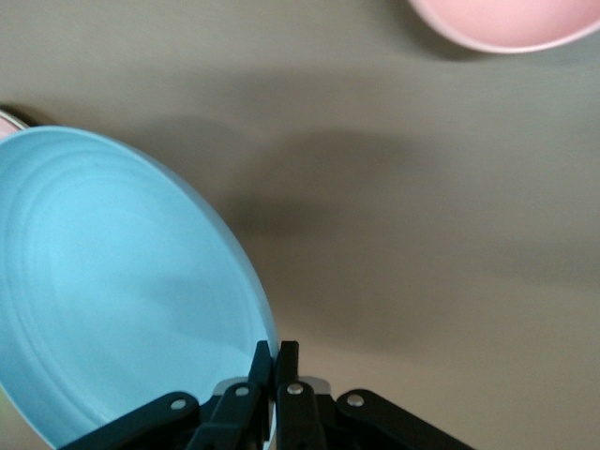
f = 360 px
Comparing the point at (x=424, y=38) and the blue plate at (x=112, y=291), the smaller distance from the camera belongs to the blue plate at (x=112, y=291).
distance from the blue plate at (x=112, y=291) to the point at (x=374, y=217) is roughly 19.6 cm
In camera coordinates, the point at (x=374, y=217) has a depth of 29.8 cm.
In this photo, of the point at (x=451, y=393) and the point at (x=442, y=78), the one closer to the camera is the point at (x=442, y=78).
